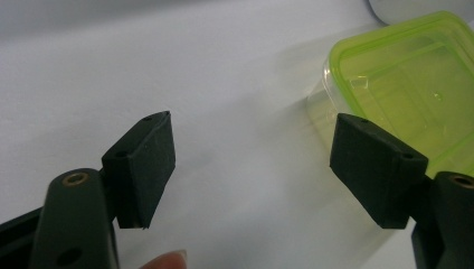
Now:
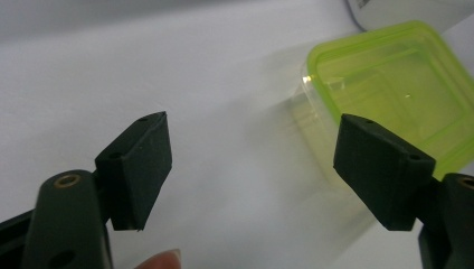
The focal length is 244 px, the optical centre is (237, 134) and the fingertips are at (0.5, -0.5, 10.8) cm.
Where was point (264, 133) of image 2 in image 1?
[278, 135]
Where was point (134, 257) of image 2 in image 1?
[140, 256]
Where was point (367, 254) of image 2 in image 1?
[387, 266]
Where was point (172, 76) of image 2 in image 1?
[178, 73]
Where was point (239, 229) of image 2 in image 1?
[249, 232]
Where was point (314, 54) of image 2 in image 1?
[337, 50]
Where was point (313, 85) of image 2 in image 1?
[334, 83]
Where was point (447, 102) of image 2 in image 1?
out of view
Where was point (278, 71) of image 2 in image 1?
[294, 67]
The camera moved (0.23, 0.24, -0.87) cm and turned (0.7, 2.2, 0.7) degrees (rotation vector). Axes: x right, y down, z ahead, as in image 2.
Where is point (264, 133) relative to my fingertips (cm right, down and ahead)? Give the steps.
Match in image 1: (278, 135)
Lens distortion: small
Corrected for the turn = (278, 135) rotated by (-0.7, -2.2, -0.7) degrees = (268, 138)
Parallax in y = 138 - 133 = 5 px, too small to triangulate
Estimated depth ≈ 17.9 cm
Right of the camera = (x - centre x) × depth / focal length = (264 - 237) × 17.9 / 244 = 2.0 cm
Down from the camera = (y - centre y) × depth / focal length = (133 - 134) × 17.9 / 244 = -0.1 cm
From the fingertips = (right, down, depth) - fingertips = (2.0, -0.1, 17.9) - (0.5, -0.5, 10.8) = (1.5, 0.4, 7.1) cm
Between the fingers? no
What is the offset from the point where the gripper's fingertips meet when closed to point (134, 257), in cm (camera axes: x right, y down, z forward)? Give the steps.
Match in image 1: (140, 256)
Lens distortion: small
Corrected for the turn = (140, 256) rotated by (-0.7, -2.2, -0.7) degrees = (130, 263)
Parallax in y = 263 - 257 = 6 px, too small to triangulate
Estimated depth ≈ 12.9 cm
Right of the camera = (x - centre x) × depth / focal length = (134 - 237) × 12.9 / 244 = -5.4 cm
Down from the camera = (y - centre y) × depth / focal length = (257 - 134) × 12.9 / 244 = 6.5 cm
From the fingertips = (right, down, depth) - fingertips = (-5.4, 6.5, 12.9) - (0.5, -0.5, 10.8) = (-5.9, 7.0, 2.1) cm
Between the fingers? no
